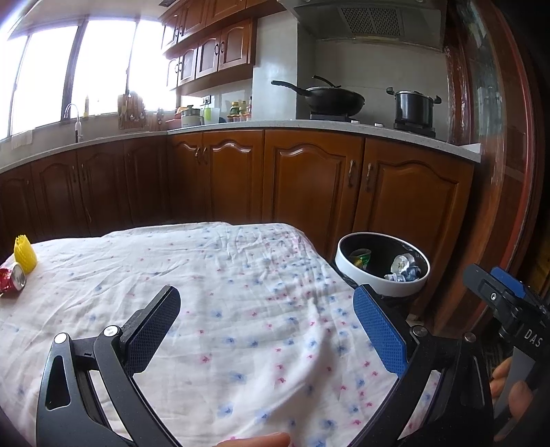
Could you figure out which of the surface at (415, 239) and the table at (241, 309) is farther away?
the surface at (415, 239)
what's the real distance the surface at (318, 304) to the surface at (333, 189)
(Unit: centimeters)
61.3 cm
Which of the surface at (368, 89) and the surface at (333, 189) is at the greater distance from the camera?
the surface at (368, 89)
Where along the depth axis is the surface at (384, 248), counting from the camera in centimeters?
43.8 cm
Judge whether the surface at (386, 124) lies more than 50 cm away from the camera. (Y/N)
Y
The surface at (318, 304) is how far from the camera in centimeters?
28.5 cm
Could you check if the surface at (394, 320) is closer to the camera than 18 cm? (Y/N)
Y
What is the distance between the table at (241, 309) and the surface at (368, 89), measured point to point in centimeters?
136.7 cm
